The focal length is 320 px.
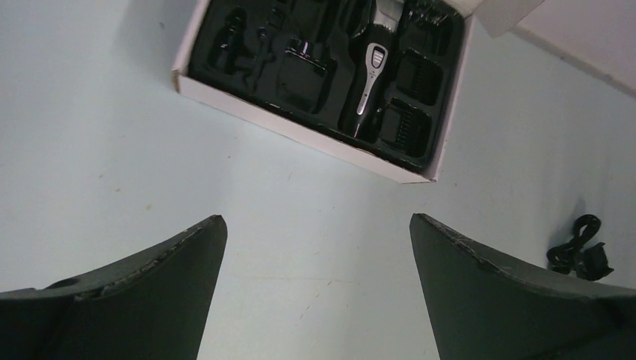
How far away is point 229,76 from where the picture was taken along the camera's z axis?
0.902ft

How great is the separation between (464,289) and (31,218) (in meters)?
0.327

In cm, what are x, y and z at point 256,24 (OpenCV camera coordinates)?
(-5.7, -13.9, 28.6)

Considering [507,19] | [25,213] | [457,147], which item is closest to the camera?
[25,213]

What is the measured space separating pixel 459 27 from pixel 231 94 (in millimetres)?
275

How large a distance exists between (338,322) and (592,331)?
0.336 meters

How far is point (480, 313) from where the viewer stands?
0.084 meters

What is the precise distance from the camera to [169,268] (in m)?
0.093

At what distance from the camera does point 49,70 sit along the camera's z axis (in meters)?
0.271

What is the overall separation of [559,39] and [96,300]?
26.15 inches

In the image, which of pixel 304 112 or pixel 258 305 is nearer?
pixel 304 112

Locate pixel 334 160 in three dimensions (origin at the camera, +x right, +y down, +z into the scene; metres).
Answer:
(0.015, -0.023, 0.366)

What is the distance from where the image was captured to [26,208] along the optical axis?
26.2 centimetres

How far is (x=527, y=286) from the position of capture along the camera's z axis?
66 mm

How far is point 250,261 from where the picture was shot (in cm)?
32.8

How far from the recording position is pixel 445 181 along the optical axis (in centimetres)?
42.4

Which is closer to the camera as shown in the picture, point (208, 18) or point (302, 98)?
point (208, 18)
